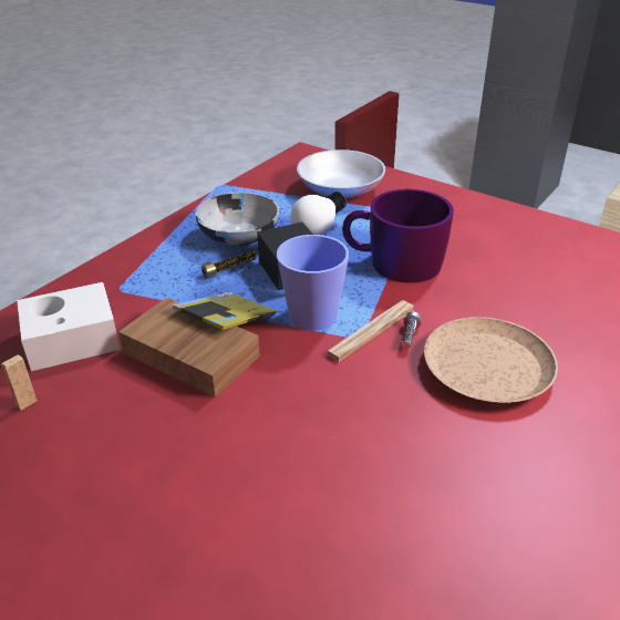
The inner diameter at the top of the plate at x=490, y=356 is 12.6 cm.
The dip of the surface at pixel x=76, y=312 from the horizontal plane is 0 degrees.
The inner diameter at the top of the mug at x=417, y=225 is 8.8 cm.
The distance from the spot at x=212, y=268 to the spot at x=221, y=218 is 12.8 cm.
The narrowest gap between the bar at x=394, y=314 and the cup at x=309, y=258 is 3.1 cm.
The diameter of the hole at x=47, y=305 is 3.6 cm.
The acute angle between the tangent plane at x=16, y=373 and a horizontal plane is 90 degrees.
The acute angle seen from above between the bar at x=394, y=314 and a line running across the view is 46 degrees.
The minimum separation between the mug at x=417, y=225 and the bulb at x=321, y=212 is 3.7 cm.
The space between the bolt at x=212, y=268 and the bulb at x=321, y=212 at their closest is 6.6 cm.
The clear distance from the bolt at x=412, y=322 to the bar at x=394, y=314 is 0.8 cm.
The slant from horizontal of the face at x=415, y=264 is 84 degrees.
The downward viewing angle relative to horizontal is 37 degrees.
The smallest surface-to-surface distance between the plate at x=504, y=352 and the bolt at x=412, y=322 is 1.5 cm.
